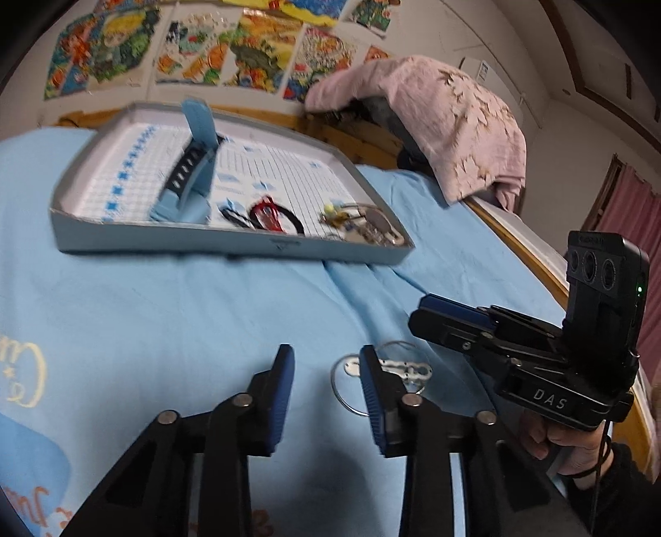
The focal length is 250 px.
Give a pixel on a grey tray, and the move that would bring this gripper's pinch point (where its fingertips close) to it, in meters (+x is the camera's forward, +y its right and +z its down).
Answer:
(174, 244), offset (0.017, -0.102, -0.064)

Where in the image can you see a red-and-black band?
[273, 217]

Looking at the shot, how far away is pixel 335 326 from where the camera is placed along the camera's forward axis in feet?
0.595

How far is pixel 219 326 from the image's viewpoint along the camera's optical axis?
14.4 cm

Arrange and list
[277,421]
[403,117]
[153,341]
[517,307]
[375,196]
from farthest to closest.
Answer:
[403,117] → [375,196] → [517,307] → [153,341] → [277,421]

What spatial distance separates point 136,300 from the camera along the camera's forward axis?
0.125m

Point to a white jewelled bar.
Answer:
[397,372]

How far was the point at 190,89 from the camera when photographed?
2.056 feet

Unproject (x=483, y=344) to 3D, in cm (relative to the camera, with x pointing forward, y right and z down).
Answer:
(11.8, 8.6, 3.1)

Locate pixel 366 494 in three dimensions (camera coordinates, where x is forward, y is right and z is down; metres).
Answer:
(0.095, 0.020, 0.103)

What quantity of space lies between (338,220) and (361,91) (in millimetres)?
575

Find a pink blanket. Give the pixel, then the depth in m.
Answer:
(446,120), 0.402 m

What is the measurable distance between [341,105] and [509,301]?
2.504ft

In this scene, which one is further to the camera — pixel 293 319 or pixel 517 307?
pixel 517 307

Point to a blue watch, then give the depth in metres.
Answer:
(192, 174), 0.136 metres

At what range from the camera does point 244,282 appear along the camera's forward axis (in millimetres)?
175

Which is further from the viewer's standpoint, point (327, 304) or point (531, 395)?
point (327, 304)

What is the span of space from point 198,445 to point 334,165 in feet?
1.368

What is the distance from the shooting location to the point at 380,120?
1.971 feet

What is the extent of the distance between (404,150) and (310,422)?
62.2cm

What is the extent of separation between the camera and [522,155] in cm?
45.2

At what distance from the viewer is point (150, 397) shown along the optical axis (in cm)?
9.5
